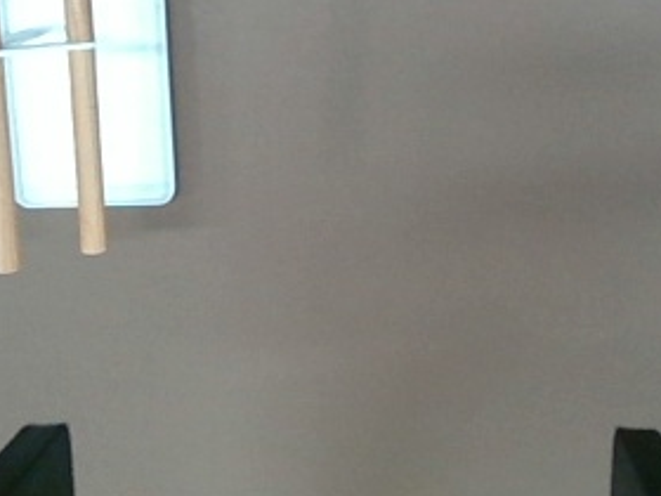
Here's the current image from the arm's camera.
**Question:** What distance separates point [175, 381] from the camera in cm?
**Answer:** 68.1

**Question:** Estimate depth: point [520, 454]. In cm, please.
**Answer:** 70.3

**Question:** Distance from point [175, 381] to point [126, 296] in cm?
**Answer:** 7.2

